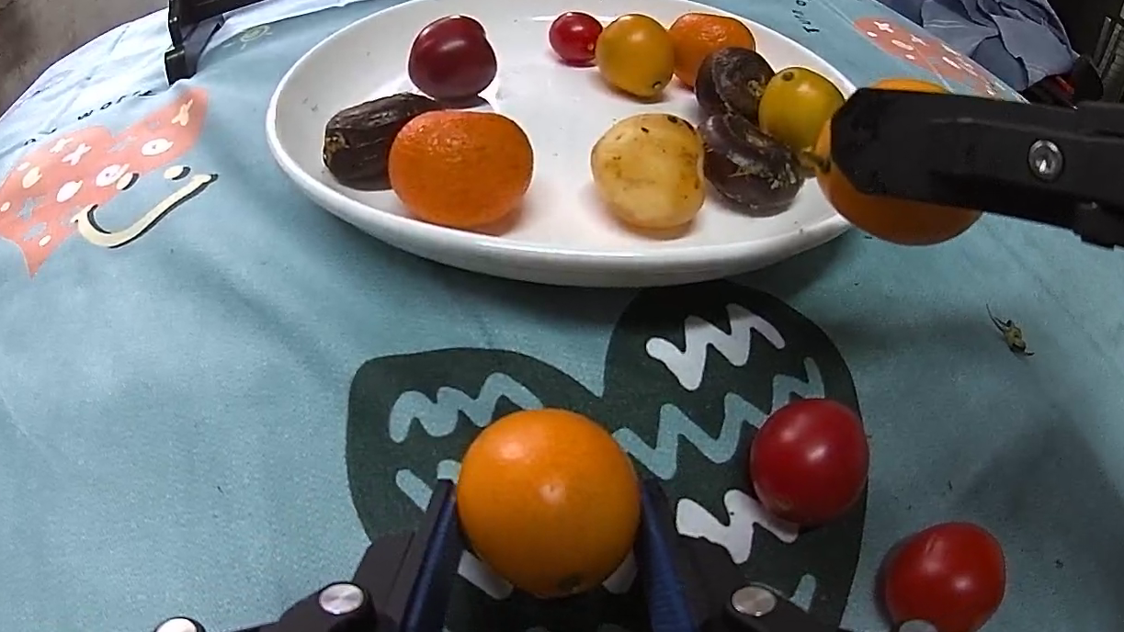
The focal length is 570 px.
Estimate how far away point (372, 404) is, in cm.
14.5
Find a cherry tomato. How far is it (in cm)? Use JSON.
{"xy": [808, 453], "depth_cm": 11.4}
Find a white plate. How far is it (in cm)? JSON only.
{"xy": [527, 95], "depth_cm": 24.5}
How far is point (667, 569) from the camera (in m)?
0.091
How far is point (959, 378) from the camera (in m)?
0.151
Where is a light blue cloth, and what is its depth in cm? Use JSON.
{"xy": [189, 419], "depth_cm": 14.0}
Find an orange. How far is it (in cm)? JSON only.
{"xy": [547, 486], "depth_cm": 10.0}
